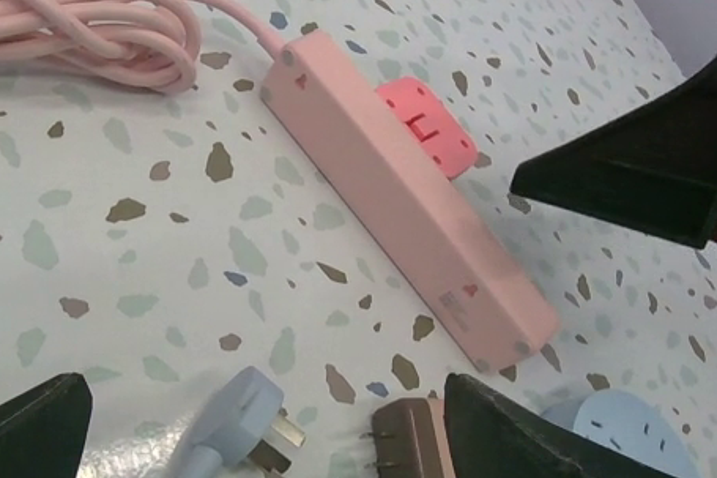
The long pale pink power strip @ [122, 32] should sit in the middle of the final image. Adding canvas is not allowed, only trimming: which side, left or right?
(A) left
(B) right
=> B
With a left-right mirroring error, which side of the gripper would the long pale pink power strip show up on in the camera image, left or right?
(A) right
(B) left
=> A
